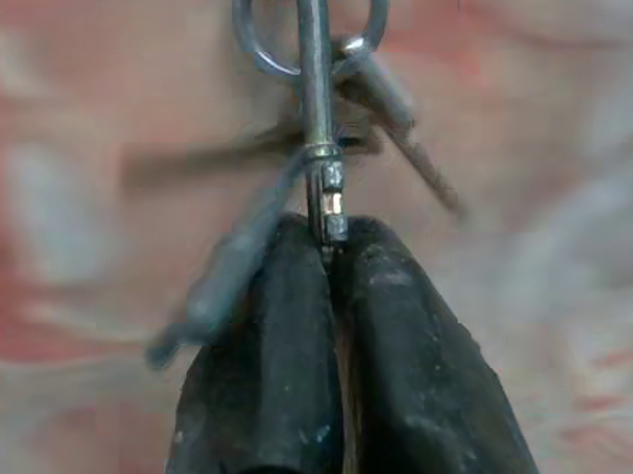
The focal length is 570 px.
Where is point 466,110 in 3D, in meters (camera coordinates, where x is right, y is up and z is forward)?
(0.036, 0.031, 0.138)

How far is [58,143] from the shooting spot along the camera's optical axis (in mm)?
110

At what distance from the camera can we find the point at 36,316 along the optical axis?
0.13 m

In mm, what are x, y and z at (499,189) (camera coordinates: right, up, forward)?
(49, 13, 157)

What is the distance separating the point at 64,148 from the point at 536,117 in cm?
11.4

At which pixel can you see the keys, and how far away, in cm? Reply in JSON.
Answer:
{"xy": [397, 127], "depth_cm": 13.1}

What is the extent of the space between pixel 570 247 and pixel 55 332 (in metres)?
0.15

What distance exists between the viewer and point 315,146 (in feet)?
0.32

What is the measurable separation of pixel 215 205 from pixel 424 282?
6.6 centimetres

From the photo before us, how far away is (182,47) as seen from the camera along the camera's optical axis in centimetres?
10.7

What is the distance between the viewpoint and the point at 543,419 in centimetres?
24.1

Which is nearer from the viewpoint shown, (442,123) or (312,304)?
(312,304)

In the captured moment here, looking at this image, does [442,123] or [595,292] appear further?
[595,292]

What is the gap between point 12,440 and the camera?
14.8cm

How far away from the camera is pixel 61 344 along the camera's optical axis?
13.7cm

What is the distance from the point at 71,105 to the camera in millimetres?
107

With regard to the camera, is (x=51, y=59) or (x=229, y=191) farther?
(x=229, y=191)
